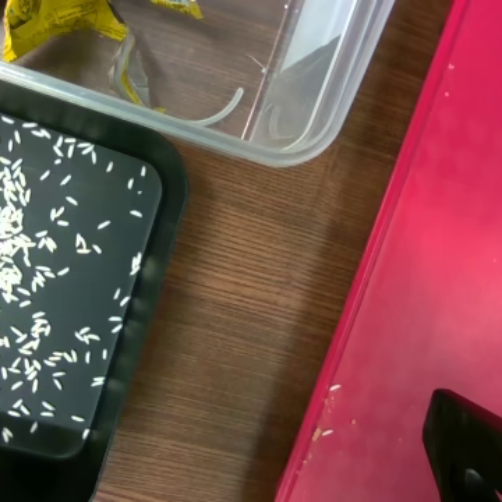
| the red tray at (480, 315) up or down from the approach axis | down |
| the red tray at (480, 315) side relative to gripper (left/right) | right |
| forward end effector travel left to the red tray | 14.8 cm |
